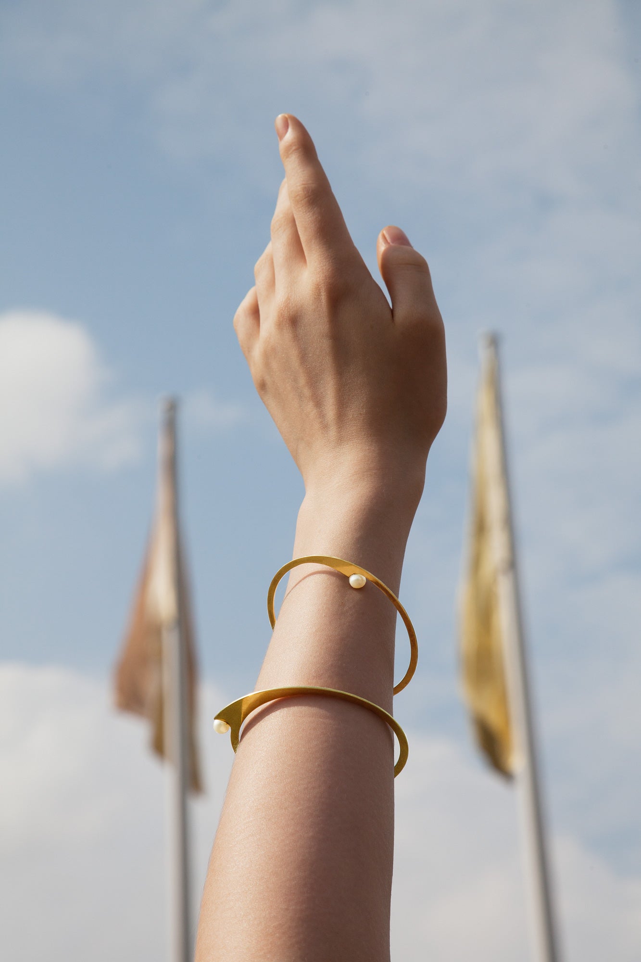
the curved gold bangle @ column 270, row 694 measured length (inches) = 3
lens-to-curved gold bangle @ column 270, row 694 distance (inches) = 24
